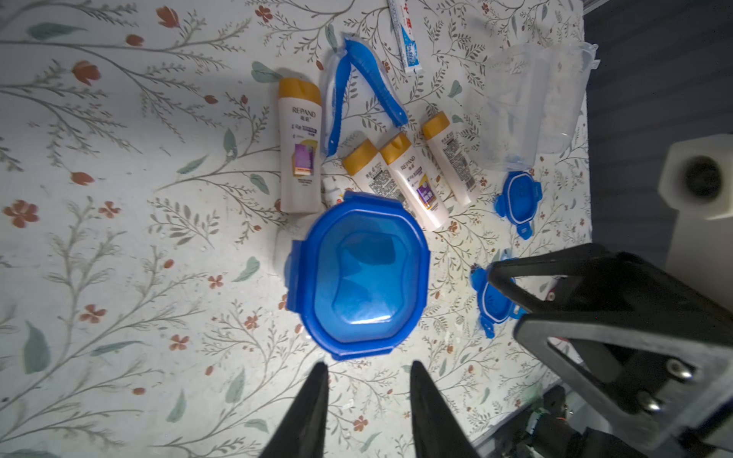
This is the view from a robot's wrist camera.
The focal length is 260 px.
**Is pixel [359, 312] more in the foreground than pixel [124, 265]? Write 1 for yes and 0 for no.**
1

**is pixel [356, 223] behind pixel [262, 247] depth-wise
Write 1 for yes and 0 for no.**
0

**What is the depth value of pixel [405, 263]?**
That's 14.8 cm.

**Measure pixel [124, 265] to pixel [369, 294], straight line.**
approx 20.4 cm

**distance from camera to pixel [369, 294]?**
Its depth is about 13.8 cm.

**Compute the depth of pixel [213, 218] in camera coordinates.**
Depth: 23.1 cm.

